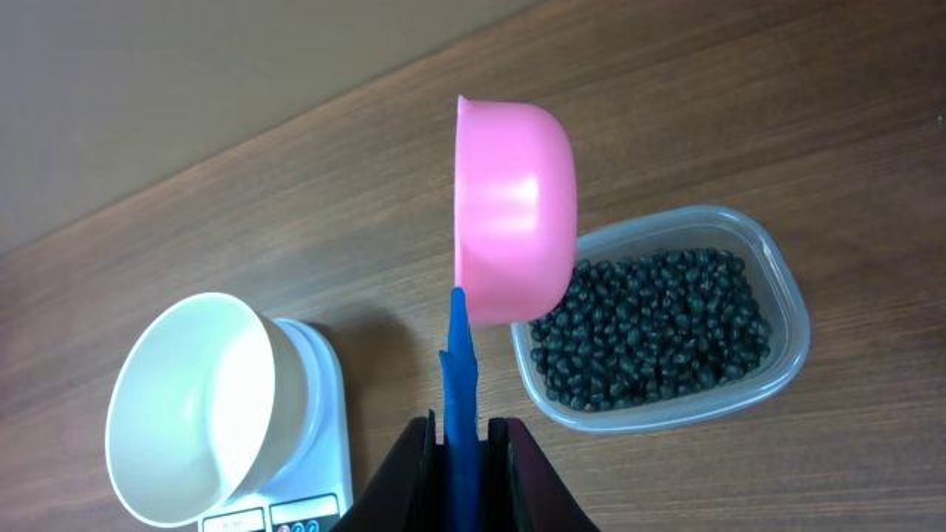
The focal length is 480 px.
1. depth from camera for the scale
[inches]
Measured from the camera, the scale is 15.0 inches away.
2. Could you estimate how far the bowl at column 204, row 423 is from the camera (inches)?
The estimated depth of the bowl at column 204, row 423 from the camera is 16.5 inches.
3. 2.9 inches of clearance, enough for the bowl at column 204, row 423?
No.
